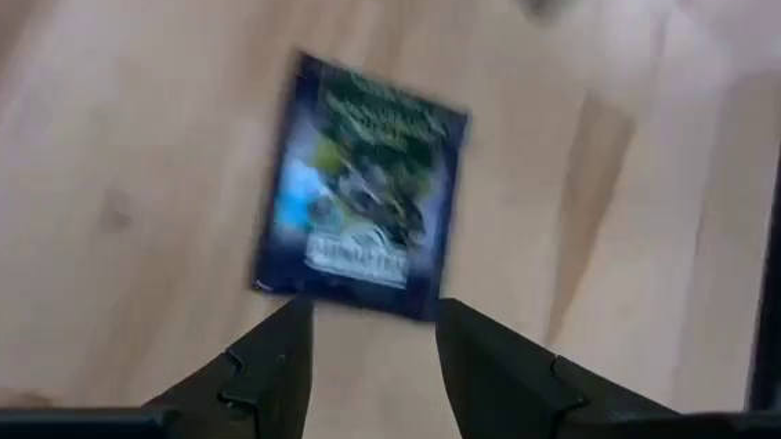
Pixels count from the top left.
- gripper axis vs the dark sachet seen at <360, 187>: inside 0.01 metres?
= no
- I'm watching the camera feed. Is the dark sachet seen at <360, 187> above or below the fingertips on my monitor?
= above
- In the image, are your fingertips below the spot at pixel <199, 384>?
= no
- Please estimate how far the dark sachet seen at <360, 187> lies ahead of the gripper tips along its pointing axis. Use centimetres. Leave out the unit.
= 4.8
